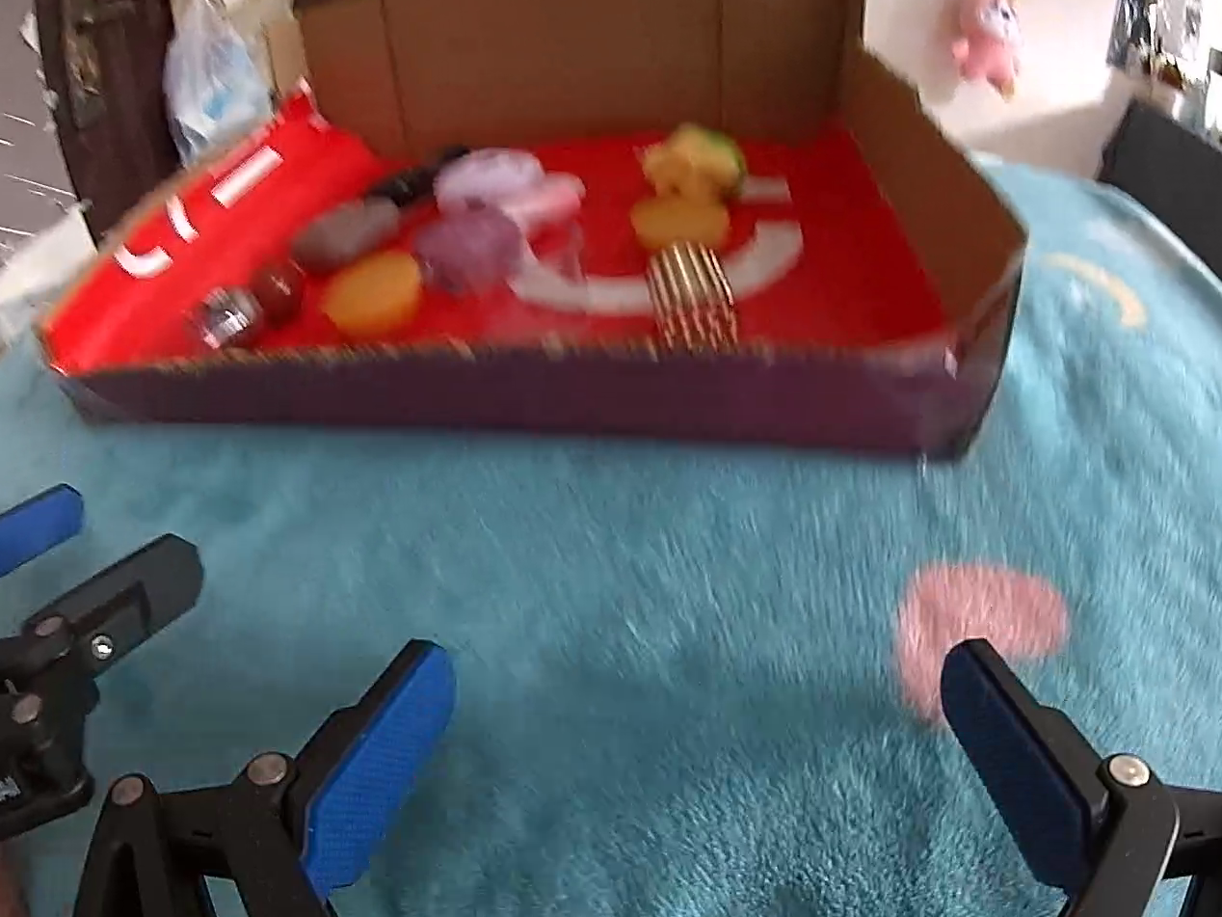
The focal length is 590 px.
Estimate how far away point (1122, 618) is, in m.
0.120
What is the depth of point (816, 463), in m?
0.154
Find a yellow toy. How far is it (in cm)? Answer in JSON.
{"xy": [688, 157], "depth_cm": 22.4}
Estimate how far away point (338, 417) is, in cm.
15.3
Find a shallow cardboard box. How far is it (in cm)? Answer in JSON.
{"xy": [521, 394], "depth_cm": 13.6}
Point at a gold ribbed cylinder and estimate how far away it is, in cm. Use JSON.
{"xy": [691, 287], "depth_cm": 16.3}
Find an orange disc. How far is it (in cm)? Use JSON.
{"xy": [373, 290], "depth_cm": 17.5}
